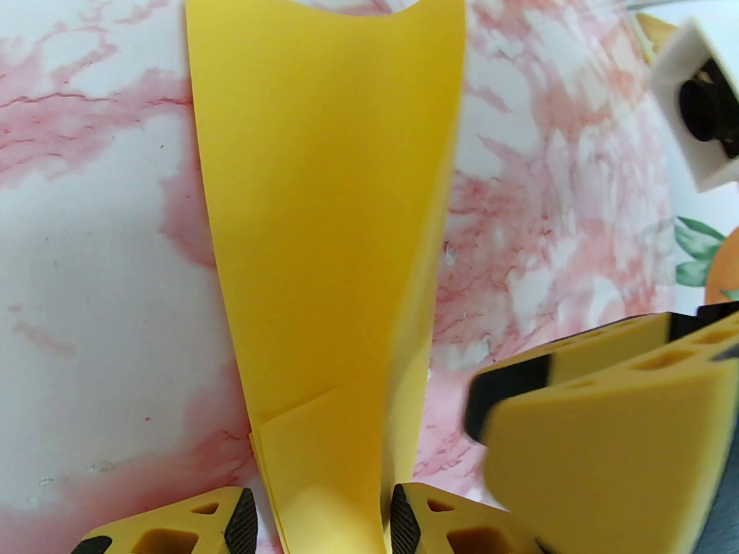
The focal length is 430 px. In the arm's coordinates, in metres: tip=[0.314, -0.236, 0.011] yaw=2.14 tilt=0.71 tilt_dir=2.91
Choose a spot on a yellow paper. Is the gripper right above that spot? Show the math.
Yellow paper: at (327, 116)
Where the gripper would land: (280, 477)
Offset right in the image ≈ 0.011 m
Offset up in the image ≈ 0.088 m
Image right, in the arm's axes = (cos(yaw), sin(yaw)) = (cos(2.14), sin(2.14)) = (-0.539, 0.842)
Image up, in the arm's axes = (-sin(yaw), cos(yaw)) = (-0.842, -0.539)
Move = offset right × image right + offset up × image up = 0.011 × (-0.539, 0.842) + 0.088 × (-0.842, -0.539) = (-0.080, -0.038) m
Goal = tip + move = (0.314, -0.236) + (-0.080, -0.038) = (0.234, -0.274) m
Length of the move = √((-0.080)² + (-0.038)²) = 0.089 m
Lined up (within 0.02 m)? 0.089 ≥ 0.02, so no
